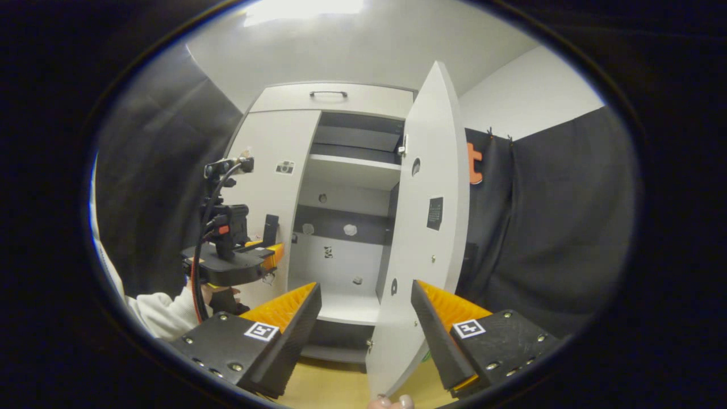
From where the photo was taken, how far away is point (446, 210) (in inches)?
6.78

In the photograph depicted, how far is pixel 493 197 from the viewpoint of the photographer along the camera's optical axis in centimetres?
82.3

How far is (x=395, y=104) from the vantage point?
458 millimetres

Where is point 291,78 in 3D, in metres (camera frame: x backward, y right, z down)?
(-1.446, -0.845, -1.694)

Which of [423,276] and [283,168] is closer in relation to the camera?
[423,276]

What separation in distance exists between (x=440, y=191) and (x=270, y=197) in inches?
14.85

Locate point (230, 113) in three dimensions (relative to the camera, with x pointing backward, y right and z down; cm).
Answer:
(-73.6, -81.9, -66.2)

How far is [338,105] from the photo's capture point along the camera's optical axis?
0.45 meters

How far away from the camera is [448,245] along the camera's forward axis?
0.515 ft

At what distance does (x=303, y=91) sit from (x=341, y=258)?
0.72 m

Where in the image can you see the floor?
(335,387)

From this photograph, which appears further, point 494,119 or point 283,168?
point 494,119

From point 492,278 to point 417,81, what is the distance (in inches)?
89.32

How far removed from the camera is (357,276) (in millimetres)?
691

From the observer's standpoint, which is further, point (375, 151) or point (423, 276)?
point (375, 151)

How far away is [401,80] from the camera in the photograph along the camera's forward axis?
1580mm

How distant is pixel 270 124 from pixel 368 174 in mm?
344

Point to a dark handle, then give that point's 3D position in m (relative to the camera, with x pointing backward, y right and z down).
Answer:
(327, 94), at (-0.456, -0.117, -0.409)

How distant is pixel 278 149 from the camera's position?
1.371 ft
